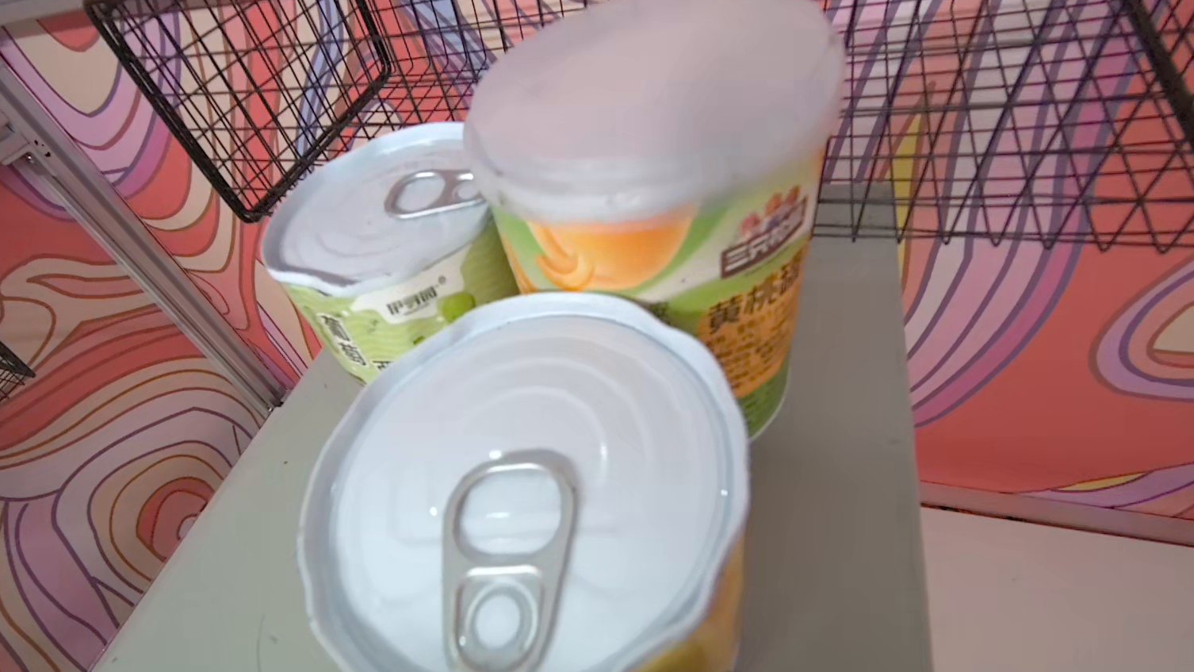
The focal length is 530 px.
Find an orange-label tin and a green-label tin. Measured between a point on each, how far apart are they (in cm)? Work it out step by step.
Orange-label tin: at (652, 174), depth: about 9.0 cm
Green-label tin: at (373, 258), depth: about 13.9 cm
Difference across the image: about 6.4 cm
Depth difference = 13.9 - 9.0 = 4.9 cm
Straight-line distance = sqrt(difference across the image^2 + depth difference^2) = sqrt(6.4^2 + 4.9^2) = 8.1 cm
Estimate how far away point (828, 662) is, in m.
0.12
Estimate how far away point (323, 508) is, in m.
0.09
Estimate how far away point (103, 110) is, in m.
0.50
